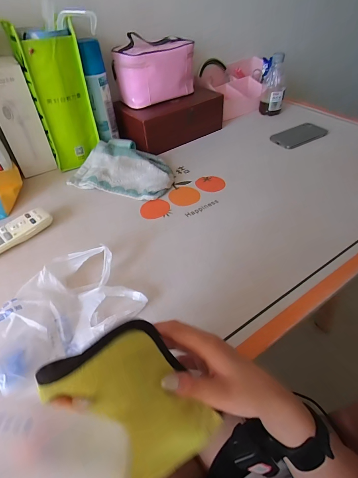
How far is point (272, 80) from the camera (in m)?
0.725
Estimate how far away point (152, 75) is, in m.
0.605
